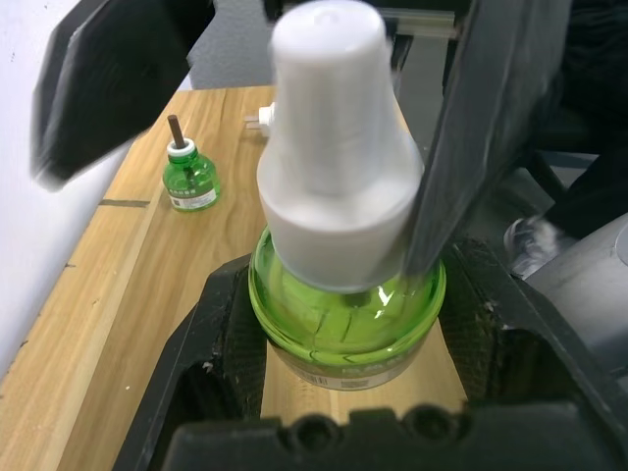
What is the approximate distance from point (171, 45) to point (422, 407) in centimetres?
9.2

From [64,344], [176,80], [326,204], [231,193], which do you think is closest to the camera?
[326,204]

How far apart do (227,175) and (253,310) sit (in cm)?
31.9

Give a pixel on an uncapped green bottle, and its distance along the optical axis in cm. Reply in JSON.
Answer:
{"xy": [188, 176], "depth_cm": 32.2}

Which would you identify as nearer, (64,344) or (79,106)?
(79,106)

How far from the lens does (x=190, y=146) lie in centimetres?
31.9

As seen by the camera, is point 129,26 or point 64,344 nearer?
point 129,26

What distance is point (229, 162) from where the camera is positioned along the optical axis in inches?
15.58

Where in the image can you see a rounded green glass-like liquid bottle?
(343, 314)

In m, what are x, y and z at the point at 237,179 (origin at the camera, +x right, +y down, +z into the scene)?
(-0.073, -0.056, 0.377)

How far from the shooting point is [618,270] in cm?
25.8

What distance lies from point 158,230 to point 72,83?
0.275 m

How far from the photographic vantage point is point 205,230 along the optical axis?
1.083 ft

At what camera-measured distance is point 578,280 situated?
284 mm

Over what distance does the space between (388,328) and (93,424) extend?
222 millimetres

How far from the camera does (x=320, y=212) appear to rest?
0.195ft

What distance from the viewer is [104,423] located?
0.220 metres

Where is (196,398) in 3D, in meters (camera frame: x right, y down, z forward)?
(-0.020, 0.028, 0.065)

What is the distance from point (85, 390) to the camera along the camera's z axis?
23.3 centimetres
